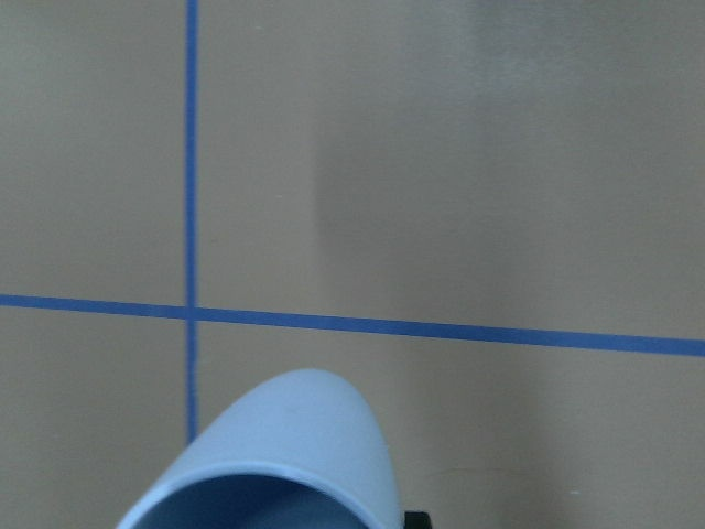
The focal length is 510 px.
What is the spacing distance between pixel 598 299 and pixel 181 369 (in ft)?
0.98

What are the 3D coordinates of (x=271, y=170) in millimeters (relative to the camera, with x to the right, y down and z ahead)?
(-58, -67, 366)

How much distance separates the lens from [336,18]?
35.1 cm

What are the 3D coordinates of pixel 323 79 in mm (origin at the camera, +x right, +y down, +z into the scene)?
(-21, -128, 355)

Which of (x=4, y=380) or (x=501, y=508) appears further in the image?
(x=4, y=380)

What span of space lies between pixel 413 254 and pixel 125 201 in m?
0.23

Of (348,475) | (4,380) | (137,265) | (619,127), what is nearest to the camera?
(348,475)

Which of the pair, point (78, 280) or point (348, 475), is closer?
point (348, 475)

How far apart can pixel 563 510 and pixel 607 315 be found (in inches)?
5.05

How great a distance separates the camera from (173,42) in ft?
1.25

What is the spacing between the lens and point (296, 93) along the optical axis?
1.179 feet

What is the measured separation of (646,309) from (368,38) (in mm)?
250

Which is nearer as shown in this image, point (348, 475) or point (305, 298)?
point (348, 475)

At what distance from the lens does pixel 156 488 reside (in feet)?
0.39

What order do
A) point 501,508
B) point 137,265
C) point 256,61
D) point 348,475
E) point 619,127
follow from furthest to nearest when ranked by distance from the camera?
point 137,265
point 256,61
point 501,508
point 619,127
point 348,475

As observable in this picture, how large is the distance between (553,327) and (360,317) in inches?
4.94

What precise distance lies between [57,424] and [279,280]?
9.08 inches

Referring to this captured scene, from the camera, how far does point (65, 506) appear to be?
418mm

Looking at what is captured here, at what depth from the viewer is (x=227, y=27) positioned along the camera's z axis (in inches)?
14.58

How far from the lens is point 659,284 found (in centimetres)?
30.7

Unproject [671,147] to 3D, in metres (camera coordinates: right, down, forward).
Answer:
(0.191, -0.069, 0.304)

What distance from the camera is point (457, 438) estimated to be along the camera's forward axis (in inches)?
13.35

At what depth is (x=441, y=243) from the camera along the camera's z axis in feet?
1.11
